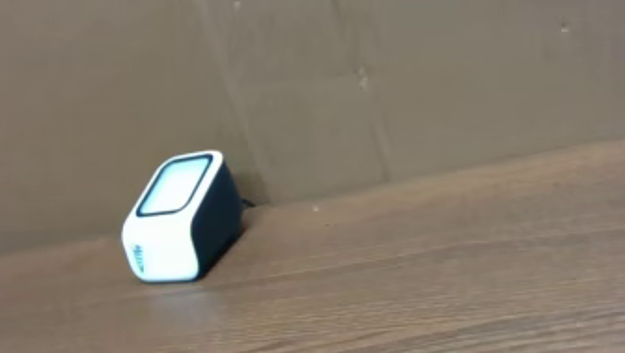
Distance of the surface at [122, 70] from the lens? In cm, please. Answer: Roughly 70.4 centimeters from the viewpoint.
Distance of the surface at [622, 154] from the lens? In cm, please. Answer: Roughly 54.0 centimeters from the viewpoint.
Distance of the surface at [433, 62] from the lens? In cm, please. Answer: Roughly 59.1 centimeters from the viewpoint.
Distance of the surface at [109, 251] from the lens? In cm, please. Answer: Roughly 74.7 centimeters from the viewpoint.
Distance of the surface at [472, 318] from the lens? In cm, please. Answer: Roughly 39.8 centimeters from the viewpoint.
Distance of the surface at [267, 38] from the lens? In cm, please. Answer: Roughly 63.0 centimeters from the viewpoint.
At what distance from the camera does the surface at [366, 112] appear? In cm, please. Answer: Depth: 63.3 centimeters.
